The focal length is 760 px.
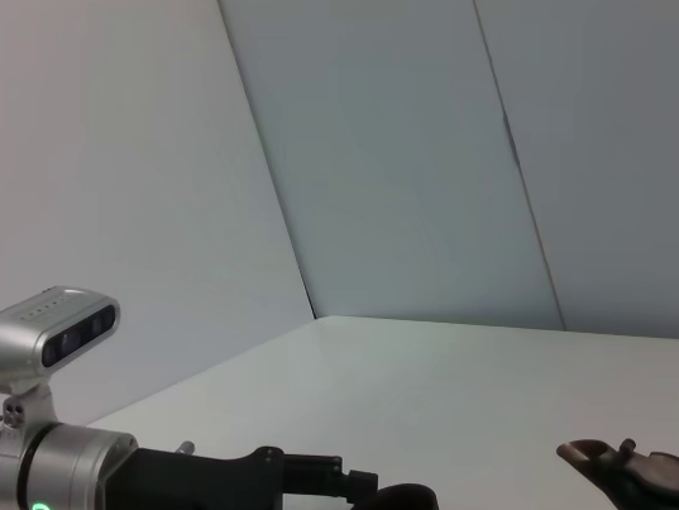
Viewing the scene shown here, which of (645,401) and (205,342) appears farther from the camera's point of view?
(205,342)

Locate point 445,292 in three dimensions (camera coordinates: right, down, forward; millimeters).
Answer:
(116, 42, 839)

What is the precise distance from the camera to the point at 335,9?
815 millimetres

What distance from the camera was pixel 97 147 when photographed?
2.876 ft

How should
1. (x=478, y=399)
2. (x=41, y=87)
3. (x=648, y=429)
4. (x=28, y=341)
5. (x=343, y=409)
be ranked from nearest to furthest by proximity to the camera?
(x=28, y=341), (x=648, y=429), (x=478, y=399), (x=343, y=409), (x=41, y=87)

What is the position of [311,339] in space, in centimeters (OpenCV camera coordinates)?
(-3.4, 10.3, 93.2)

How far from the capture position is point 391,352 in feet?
2.598

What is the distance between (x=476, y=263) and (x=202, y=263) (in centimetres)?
34.7

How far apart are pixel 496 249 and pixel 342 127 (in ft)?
0.773

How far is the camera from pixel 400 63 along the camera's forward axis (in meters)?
0.772

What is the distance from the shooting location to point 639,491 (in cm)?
27.4

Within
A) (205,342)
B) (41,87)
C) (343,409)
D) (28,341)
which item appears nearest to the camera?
(28,341)

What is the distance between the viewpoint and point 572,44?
620mm

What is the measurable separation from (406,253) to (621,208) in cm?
27.8

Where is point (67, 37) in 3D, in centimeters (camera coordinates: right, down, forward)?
(-30.5, -24.4, 86.2)

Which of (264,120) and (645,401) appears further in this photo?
(264,120)

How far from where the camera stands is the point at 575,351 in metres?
0.648

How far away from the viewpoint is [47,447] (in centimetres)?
42.7

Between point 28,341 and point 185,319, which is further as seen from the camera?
point 185,319

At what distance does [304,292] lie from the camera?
1031 mm

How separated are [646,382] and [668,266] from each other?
121 mm

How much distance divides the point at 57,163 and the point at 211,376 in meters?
0.297

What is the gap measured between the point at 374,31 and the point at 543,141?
0.220 metres
